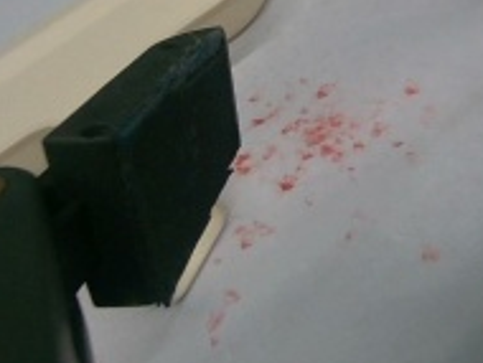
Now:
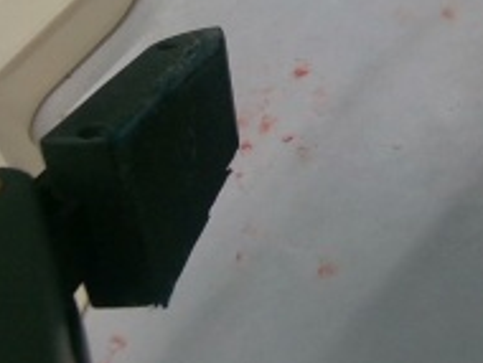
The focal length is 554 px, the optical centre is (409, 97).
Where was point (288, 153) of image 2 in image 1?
[397, 156]
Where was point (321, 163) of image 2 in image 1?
[427, 167]
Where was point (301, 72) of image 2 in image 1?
[411, 90]
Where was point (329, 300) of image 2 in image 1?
[430, 281]
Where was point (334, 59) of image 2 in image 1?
[442, 83]
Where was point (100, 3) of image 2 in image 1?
[235, 9]
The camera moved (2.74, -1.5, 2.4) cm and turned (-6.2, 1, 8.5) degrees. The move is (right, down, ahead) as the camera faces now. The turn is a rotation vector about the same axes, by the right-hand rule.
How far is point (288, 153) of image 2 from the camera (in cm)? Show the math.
In image 1: (397, 156)
Lens distortion: small
Corrected for the turn = (397, 156) rotated by (6.2, -1, -8.5) degrees = (392, 98)
Shift in x = 392 - 288 = 104 px
Pixels from centre = 392 - 409 = -17 px
Depth = (focal length · move right - pixels from centre · move ahead) / shift = (554 · 2.74 - (-17) · 2.4) / 104 = (1517.96 - (-40.8)) / 104 = 1558.76 / 104 = 15.0 cm
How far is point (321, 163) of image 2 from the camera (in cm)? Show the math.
In image 1: (427, 167)
Lens distortion: small
Corrected for the turn = (427, 167) rotated by (6.2, -1, -8.5) degrees = (423, 104)
Shift in x = 423 - 321 = 102 px
Pixels from centre = 423 - 409 = 14 px
Depth = (focal length · move right - pixels from centre · move ahead) / shift = (554 · 2.74 - 14 · 2.4) / 102 = (1517.96 - 33.6) / 102 = 1484.36 / 102 = 14.6 cm
